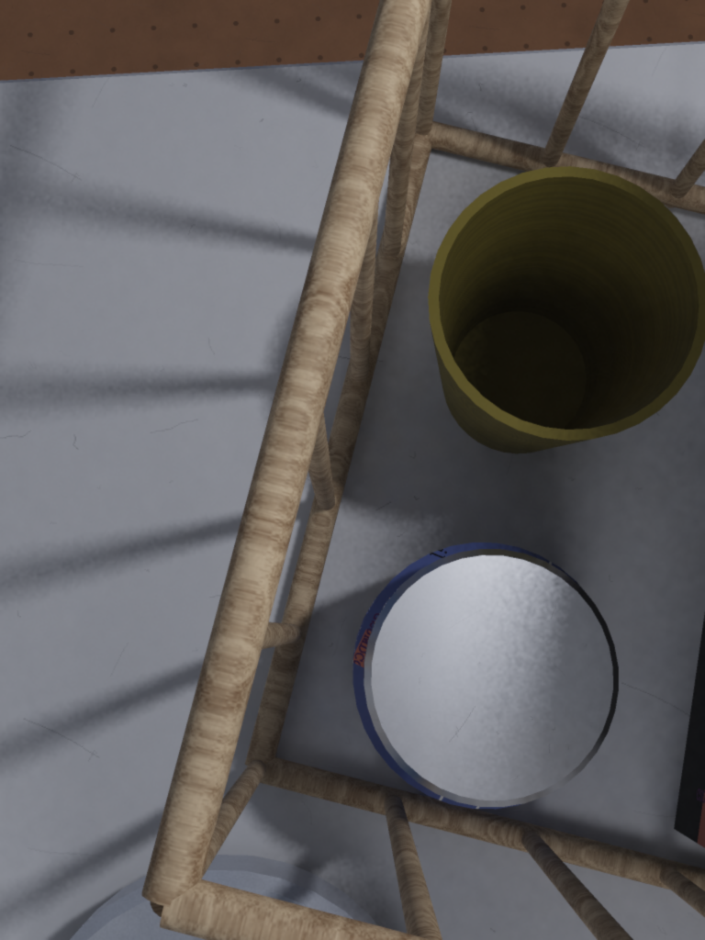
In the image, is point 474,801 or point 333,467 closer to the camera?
point 474,801

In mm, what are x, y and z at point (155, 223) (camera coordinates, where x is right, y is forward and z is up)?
(-73, 451, 91)

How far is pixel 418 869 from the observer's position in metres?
0.287

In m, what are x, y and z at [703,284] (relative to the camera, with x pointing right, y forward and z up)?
(0.097, 0.338, 0.052)

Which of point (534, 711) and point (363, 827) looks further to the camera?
point (363, 827)

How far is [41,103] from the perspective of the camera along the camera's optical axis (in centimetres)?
45.7

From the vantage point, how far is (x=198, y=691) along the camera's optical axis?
21.6cm

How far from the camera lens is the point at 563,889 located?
330mm

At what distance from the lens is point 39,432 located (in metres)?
0.441

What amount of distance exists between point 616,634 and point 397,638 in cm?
12.5

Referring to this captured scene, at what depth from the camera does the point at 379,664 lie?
1.104 ft

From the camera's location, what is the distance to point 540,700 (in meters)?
0.335

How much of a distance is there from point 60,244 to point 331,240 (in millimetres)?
251

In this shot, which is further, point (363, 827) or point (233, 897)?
point (363, 827)

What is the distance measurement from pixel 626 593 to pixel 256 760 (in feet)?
0.467

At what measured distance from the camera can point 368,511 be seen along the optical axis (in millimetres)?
437

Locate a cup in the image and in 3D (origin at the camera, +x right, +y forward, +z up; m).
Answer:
[564, 309], at (0.074, 0.429, 0.056)

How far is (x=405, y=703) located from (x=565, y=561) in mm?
121
